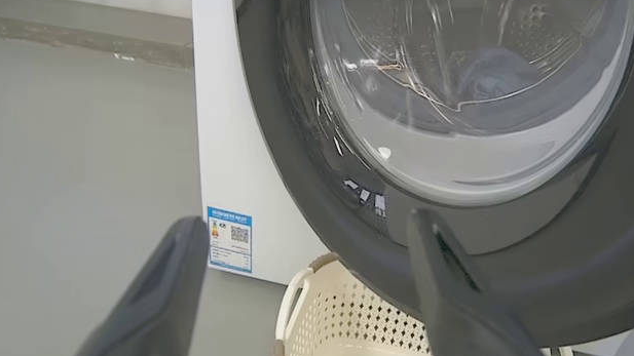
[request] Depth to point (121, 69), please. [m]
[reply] 1.336 metres
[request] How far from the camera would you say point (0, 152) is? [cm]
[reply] 96.7 centimetres
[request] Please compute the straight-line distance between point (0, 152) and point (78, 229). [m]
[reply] 0.318 metres
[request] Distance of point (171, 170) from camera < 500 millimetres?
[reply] No
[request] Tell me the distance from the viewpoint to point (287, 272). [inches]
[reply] 27.2 inches
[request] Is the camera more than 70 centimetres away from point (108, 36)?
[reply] Yes
